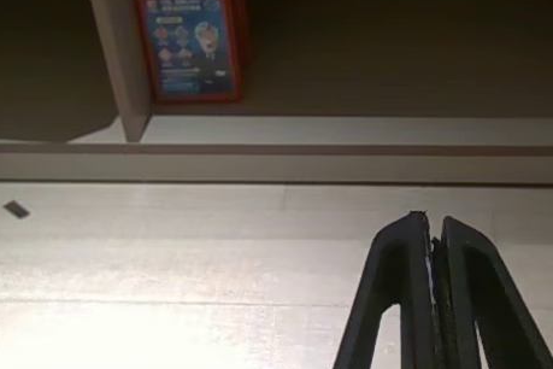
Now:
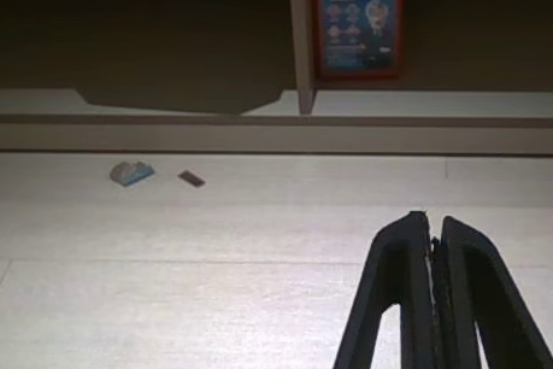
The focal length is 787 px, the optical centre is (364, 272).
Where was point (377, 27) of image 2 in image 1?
[209, 50]
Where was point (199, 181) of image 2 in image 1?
[24, 212]
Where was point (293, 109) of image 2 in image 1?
[120, 137]
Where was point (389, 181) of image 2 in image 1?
[222, 212]
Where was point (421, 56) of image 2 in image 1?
[269, 78]
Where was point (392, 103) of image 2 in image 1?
[227, 129]
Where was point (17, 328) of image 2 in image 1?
out of view
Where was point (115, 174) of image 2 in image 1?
out of view
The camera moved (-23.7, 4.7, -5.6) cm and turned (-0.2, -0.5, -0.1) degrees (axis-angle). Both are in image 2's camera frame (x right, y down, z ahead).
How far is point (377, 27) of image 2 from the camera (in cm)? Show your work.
Match in image 1: (209, 50)
Lens distortion: small
With the camera's turn undone = (209, 50) rotated by (0.2, 0.5, 0.1) degrees = (216, 47)
Disparity in x = 216 − 377 = -161 px
Pixels from centre = 216 − 364 = -148 px
Depth = (focal length × move right − pixels from centre × move ahead) ÷ disparity = (787 × (-23.7) − (-148) × (-5.6)) ÷ (-161) = (-18651.9 − 828.8) ÷ (-161) = -19480.7 ÷ (-161) = 121.0 cm
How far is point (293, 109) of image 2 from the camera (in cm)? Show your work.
Match in image 1: (120, 137)
Lens distortion: small
With the camera's turn undone = (120, 137) rotated by (0.2, 0.5, 0.1) degrees = (128, 134)
Disparity in x = 128 − 293 = -165 px
Pixels from centre = 128 − 364 = -236 px
Depth = (focal length × move right − pixels from centre × move ahead) ÷ disparity = (787 × (-23.7) − (-236) × (-5.6)) ÷ (-165) = (-18651.9 − 1321.6) ÷ (-165) = -19973.5 ÷ (-165) = 121.1 cm
